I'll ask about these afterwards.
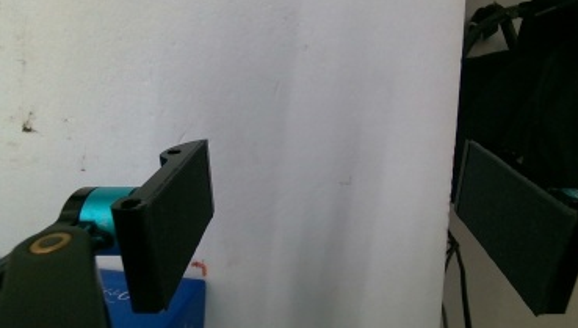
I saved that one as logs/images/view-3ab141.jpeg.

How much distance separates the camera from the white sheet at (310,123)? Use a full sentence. The white sheet at (310,123) has a depth from the camera of 19.9 cm.
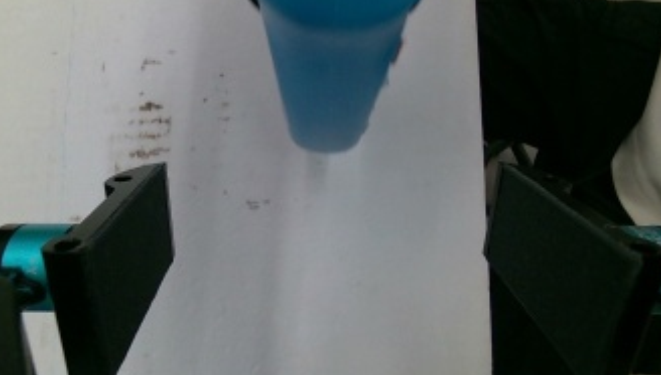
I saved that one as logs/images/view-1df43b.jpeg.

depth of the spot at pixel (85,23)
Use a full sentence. From the viewpoint of this photo, the spot at pixel (85,23) is 31.0 cm away.
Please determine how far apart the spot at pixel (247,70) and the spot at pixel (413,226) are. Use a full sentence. A straight line from the spot at pixel (247,70) to the spot at pixel (413,226) would be 16.5 cm long.
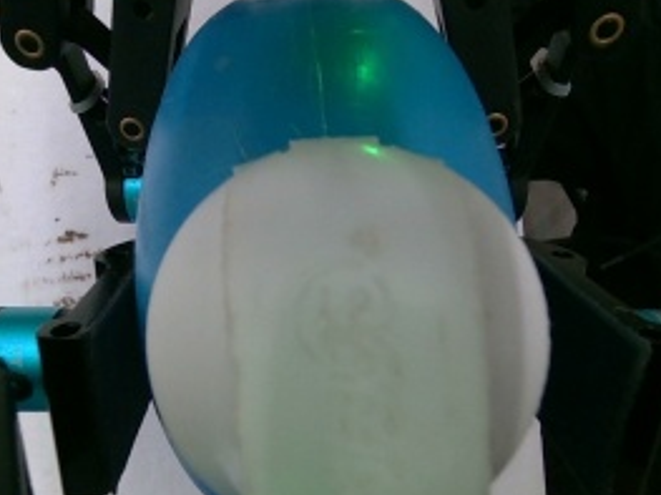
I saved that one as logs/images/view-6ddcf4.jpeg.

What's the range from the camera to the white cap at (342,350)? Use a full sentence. The distance from the camera to the white cap at (342,350) is 4.9 cm.
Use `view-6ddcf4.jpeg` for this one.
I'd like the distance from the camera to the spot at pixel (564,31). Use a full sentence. The picture puts the spot at pixel (564,31) at a depth of 11.1 cm.
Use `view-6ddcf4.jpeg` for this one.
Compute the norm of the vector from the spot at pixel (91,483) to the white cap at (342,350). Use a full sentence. The Euclidean distance from the spot at pixel (91,483) to the white cap at (342,350) measures 5.1 cm.
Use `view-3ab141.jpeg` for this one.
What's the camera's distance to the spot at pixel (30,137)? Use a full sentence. Seen from the camera, the spot at pixel (30,137) lies at a depth of 21.7 cm.
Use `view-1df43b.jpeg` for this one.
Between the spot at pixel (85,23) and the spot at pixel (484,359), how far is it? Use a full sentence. Between the spot at pixel (484,359) and the spot at pixel (85,23), the distance is 37.5 cm.
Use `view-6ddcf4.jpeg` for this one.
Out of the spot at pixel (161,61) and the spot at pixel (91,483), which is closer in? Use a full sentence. Between the spot at pixel (91,483) and the spot at pixel (161,61), the nearer to the camera turns out to be the spot at pixel (91,483).
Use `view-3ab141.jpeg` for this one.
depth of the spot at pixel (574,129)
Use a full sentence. In camera coordinates, the spot at pixel (574,129) has a depth of 27.5 cm.
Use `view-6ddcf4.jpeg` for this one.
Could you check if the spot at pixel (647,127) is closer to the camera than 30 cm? No.
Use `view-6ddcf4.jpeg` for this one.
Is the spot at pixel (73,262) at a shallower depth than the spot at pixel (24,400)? No.
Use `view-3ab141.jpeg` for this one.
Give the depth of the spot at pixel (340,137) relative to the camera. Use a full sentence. The range from the camera to the spot at pixel (340,137) is 19.8 cm.
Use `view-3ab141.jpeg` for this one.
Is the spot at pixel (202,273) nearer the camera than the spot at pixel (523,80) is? Yes.
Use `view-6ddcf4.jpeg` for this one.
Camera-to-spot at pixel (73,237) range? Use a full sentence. From the lens, the spot at pixel (73,237) is about 28.1 cm away.
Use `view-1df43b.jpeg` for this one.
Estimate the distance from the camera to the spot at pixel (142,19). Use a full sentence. The z-distance from the camera to the spot at pixel (142,19) is 31.4 cm.
